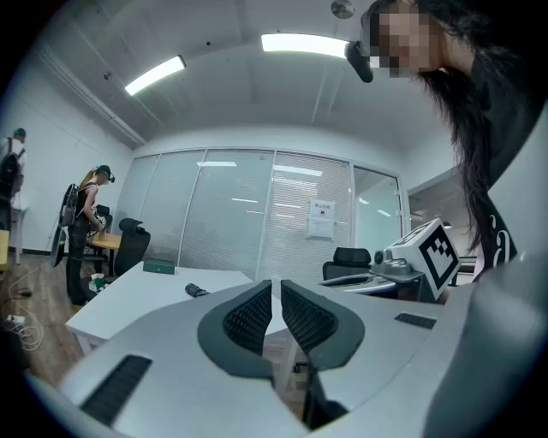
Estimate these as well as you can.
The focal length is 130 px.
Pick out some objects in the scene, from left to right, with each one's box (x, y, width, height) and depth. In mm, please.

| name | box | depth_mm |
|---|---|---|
| black patterned object | [185, 283, 25, 15] | 605 |
| white paper sign | [308, 199, 28, 40] | 1519 |
| black office chair | [323, 247, 49, 34] | 1108 |

